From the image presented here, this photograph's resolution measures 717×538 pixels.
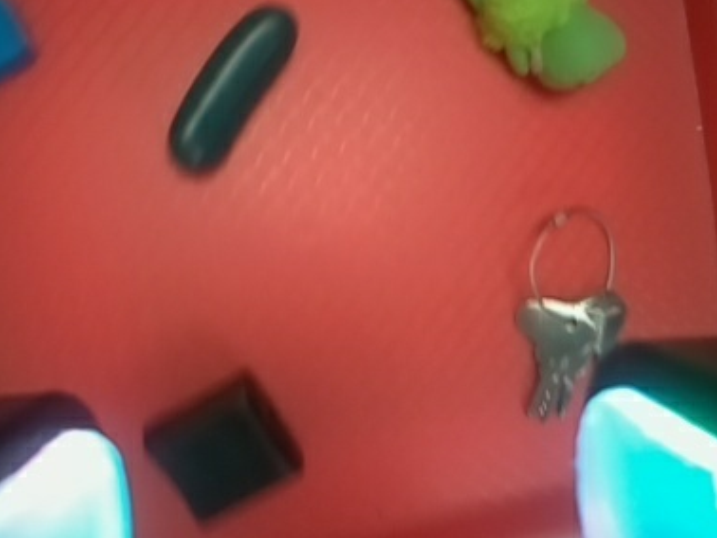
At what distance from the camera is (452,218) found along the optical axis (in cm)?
25.9

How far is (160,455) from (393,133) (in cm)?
15.2

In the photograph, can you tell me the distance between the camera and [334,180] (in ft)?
0.823

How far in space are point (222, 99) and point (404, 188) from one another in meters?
0.081

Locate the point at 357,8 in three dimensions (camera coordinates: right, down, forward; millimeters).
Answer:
(0, -106, 247)

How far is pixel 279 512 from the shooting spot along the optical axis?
25.9 cm

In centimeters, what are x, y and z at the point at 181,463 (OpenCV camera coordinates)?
(-6.4, 7.0, 23.0)

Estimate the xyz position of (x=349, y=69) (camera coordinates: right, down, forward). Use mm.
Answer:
(-3, -81, 248)

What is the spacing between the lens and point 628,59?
0.266m

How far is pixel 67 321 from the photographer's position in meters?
0.240

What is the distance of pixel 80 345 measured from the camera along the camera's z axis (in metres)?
0.242

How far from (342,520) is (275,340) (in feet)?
0.262

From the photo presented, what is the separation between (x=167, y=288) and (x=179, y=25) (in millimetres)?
104

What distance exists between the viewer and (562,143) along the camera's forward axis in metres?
0.264

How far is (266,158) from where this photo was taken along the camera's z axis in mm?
246

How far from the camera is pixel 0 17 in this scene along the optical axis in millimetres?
219

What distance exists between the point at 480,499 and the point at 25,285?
204 mm

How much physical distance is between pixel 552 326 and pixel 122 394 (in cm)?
17.6
